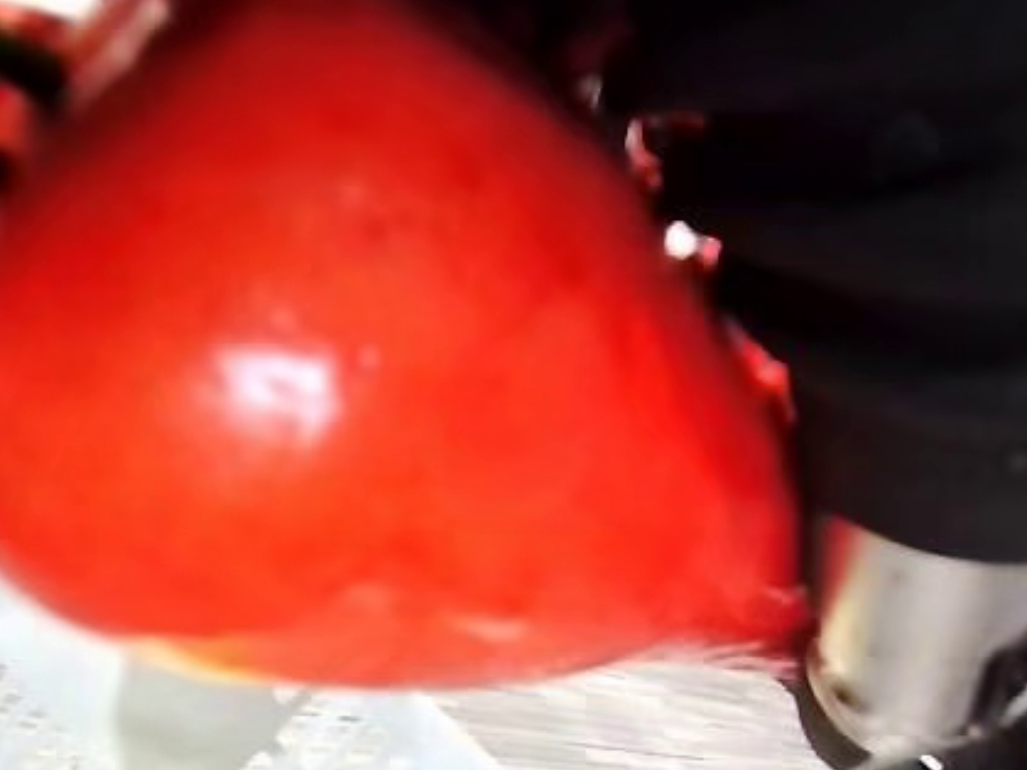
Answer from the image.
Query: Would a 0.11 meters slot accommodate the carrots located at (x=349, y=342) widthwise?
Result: yes
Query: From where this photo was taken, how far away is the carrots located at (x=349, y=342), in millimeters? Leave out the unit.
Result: 56
